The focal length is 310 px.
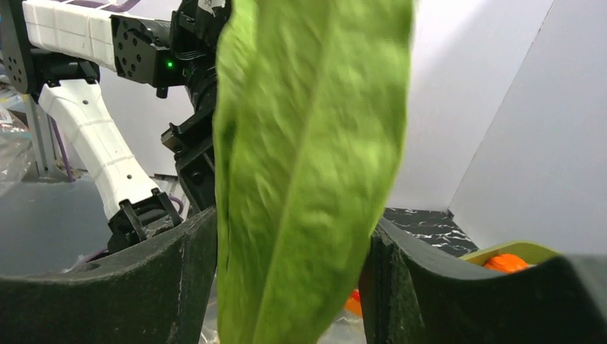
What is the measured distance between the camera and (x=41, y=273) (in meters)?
0.461

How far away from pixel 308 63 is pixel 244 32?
0.027 meters

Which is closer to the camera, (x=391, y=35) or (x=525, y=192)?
(x=391, y=35)

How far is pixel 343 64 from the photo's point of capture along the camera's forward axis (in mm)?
90

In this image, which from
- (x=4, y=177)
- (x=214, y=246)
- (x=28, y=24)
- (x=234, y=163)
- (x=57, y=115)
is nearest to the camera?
(x=234, y=163)

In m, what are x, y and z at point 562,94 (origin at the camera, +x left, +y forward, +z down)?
(-0.554, 0.656, -0.173)

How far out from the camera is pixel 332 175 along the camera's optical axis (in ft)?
0.312

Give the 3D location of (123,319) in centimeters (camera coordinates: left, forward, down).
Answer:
(3.8, 6.5, 3.0)

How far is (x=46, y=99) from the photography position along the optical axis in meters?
0.408

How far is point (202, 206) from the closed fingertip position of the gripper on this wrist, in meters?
0.074

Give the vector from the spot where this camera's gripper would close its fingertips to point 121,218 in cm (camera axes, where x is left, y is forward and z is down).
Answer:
(22.9, 25.1, 4.0)

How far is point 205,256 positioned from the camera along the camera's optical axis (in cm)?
12.1

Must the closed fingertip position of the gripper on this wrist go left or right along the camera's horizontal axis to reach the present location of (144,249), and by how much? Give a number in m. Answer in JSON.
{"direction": "left", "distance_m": 0.038}

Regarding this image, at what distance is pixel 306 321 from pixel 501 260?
0.474 m

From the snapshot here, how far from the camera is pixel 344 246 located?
9.9 centimetres

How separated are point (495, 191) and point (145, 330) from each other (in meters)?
0.892

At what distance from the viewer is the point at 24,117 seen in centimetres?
61.9

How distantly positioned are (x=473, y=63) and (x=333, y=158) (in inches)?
31.31

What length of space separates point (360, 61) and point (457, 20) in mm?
736

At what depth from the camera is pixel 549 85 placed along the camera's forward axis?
685mm

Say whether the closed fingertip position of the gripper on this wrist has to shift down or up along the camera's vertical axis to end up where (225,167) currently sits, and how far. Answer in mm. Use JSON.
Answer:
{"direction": "up", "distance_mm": 20}

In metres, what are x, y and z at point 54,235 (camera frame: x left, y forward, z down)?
(0.429, 0.527, 0.103)

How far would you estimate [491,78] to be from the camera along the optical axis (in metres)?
0.760

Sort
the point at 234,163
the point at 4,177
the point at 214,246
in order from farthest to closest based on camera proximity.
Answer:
1. the point at 4,177
2. the point at 214,246
3. the point at 234,163

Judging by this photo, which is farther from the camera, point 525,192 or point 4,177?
point 525,192

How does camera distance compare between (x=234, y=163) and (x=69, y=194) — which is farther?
(x=69, y=194)

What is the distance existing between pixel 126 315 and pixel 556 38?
913 millimetres
